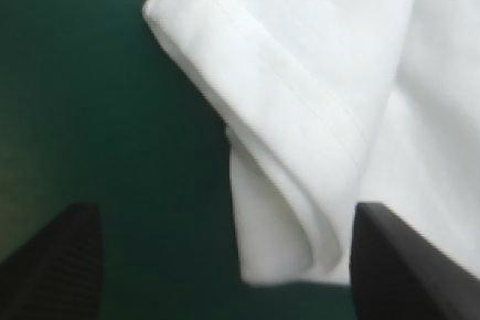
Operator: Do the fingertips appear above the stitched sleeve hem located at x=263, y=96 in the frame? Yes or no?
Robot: no
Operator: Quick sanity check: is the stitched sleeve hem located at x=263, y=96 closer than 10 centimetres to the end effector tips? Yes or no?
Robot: yes
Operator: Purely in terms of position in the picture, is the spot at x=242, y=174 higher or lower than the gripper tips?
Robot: higher
